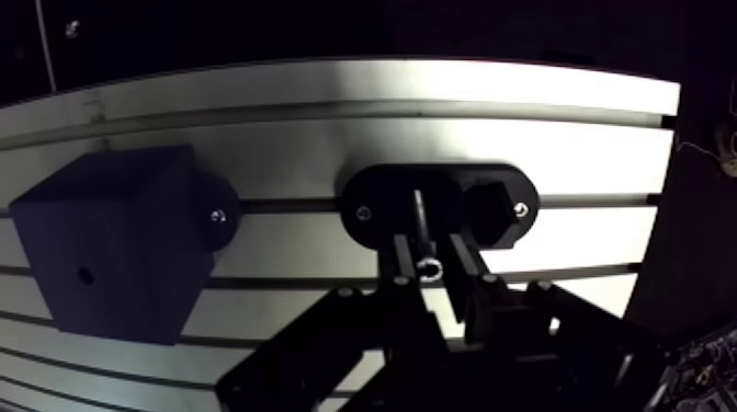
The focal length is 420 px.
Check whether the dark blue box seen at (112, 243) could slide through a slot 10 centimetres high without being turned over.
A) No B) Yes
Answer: B
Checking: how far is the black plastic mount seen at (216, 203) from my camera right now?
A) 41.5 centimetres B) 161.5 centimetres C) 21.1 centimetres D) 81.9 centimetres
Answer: C
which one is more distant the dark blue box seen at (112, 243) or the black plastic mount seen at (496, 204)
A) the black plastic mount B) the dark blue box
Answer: A
